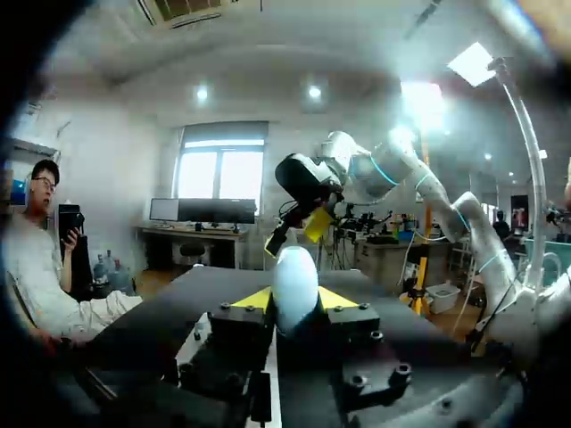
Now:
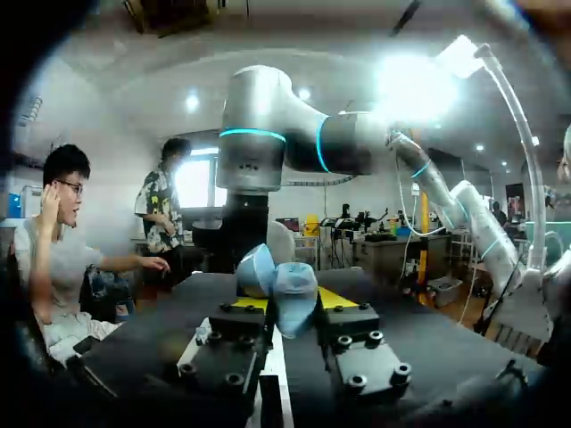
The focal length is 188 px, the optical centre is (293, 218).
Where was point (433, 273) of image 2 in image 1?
[431, 279]
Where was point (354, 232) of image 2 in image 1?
[357, 232]
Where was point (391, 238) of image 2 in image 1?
[392, 241]
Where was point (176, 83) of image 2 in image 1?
[186, 74]
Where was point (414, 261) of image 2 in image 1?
[414, 266]
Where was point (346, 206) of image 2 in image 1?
[351, 206]
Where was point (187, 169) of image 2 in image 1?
[194, 160]
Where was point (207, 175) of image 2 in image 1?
[213, 167]
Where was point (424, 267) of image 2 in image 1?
[423, 274]
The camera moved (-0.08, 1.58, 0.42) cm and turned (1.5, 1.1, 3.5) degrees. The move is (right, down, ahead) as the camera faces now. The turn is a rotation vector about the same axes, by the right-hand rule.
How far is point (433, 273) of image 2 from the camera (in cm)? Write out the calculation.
In image 1: (431, 279)
Lens distortion: too large to triangulate
Depth ≈ 159.4 cm
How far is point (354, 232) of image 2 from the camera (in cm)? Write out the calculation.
In image 1: (357, 232)
Lens distortion: small
Without the rotation = (357, 232) rotated by (-1.5, -1.1, -3.5) degrees = (354, 233)
Parallax in y = 233 - 232 = 1 px, too small to triangulate
Depth ≈ 184.8 cm
